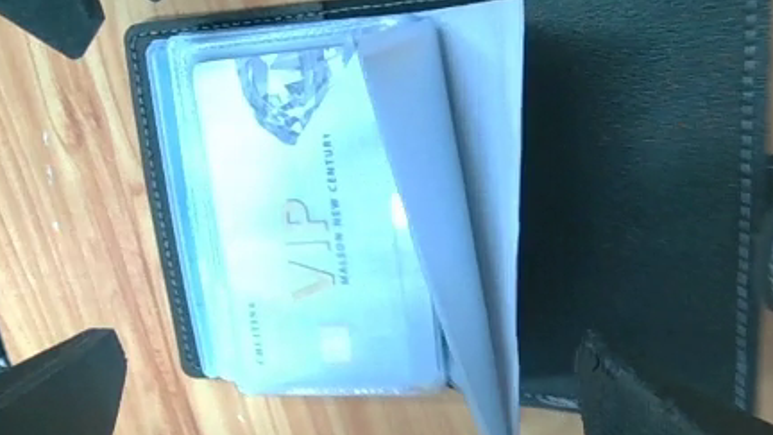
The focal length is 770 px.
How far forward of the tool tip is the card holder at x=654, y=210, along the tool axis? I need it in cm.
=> Still 3.4 cm.
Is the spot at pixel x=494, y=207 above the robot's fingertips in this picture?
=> Yes.
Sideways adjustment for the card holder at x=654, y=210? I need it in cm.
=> Estimate: 6.8 cm to the right.
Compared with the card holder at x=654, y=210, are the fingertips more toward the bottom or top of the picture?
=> The fingertips are closer to the bottom edge than the card holder at x=654, y=210.
